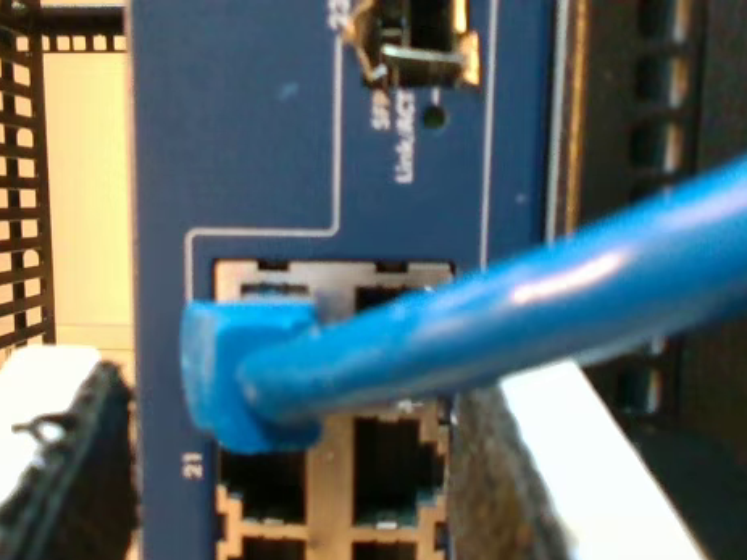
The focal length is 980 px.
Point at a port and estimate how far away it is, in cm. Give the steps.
Position in the image: (410, 44)
Opposite edges: (350, 44), (478, 44)
Span in pixels = 478 - 350 = 128 px
Real span ~ 1.3 cm
Depth = focal length * real span / span in pixels = 980 * 1.3 / 128 = 10.0 cm
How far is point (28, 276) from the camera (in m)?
0.48
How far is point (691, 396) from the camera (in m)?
0.10
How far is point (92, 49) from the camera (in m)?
0.73
